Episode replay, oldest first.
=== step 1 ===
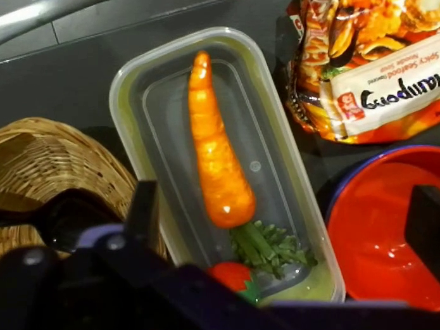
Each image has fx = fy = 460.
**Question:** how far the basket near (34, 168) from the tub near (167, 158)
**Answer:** Roughly 108mm.

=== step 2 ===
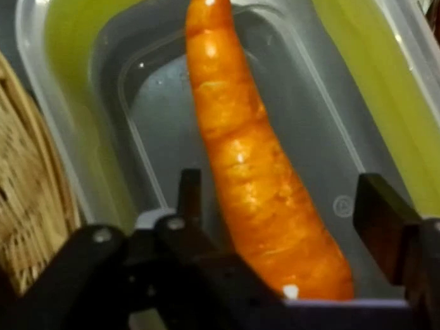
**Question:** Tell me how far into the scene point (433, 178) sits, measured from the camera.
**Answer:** Roughly 170mm.

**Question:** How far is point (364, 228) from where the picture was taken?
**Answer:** Roughly 167mm.

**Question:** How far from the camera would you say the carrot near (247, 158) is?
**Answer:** Roughly 163mm.

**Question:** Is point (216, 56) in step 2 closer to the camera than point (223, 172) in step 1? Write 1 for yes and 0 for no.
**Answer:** 1

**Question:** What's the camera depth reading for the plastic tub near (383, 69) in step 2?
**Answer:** Roughly 170mm.

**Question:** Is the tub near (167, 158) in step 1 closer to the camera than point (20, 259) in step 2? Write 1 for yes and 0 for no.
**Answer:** 0

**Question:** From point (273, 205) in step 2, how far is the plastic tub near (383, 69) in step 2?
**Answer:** Roughly 64mm.

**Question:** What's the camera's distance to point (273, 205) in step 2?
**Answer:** Roughly 158mm.

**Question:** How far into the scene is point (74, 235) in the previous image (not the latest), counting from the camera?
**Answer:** Roughly 375mm.

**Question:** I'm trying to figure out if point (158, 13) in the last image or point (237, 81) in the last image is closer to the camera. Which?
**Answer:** Point (237, 81) in the last image.

